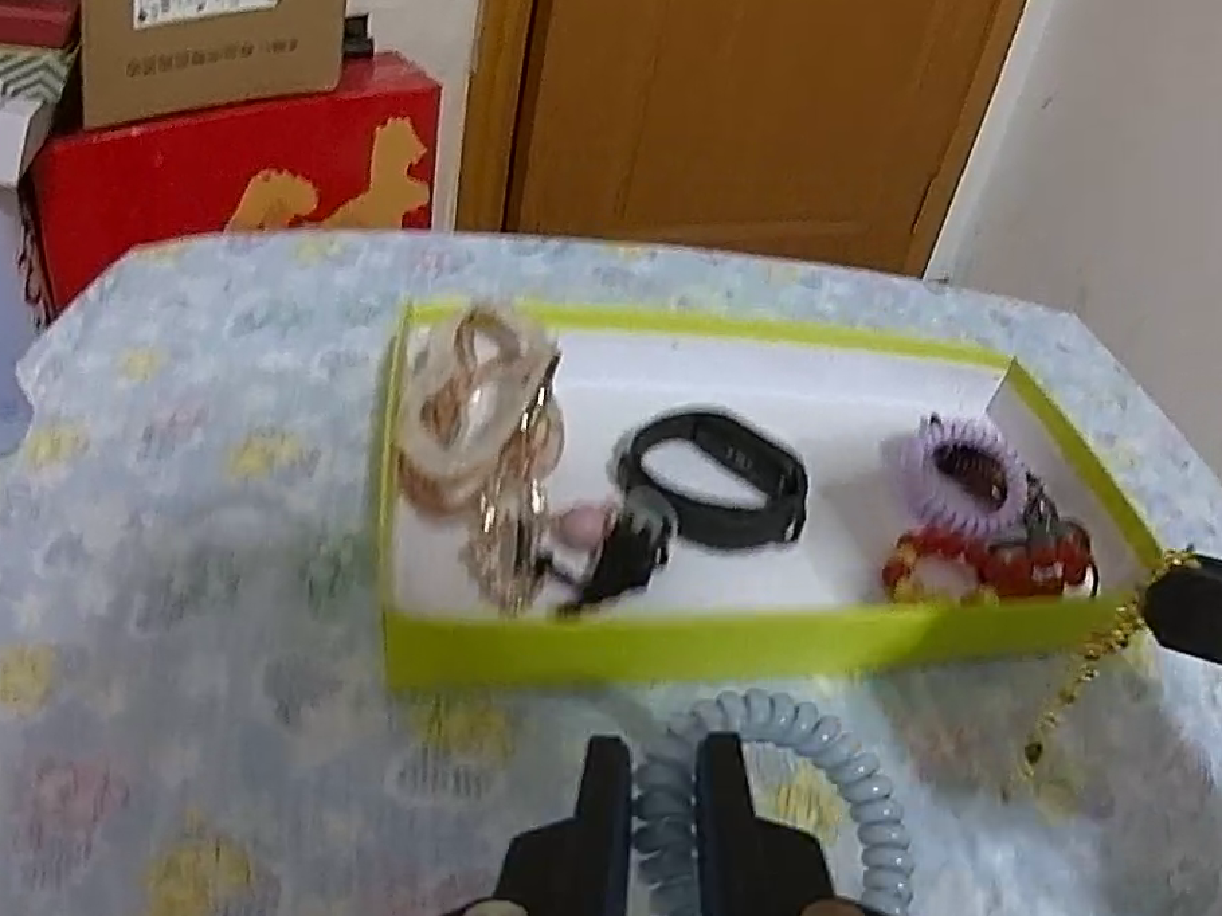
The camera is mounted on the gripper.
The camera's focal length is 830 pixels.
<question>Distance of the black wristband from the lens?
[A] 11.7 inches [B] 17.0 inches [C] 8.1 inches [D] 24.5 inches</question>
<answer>A</answer>
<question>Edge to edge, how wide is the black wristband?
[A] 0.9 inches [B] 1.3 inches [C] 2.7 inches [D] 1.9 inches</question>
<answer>C</answer>
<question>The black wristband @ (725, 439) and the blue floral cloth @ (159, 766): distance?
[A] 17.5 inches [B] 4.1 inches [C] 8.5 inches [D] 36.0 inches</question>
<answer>C</answer>
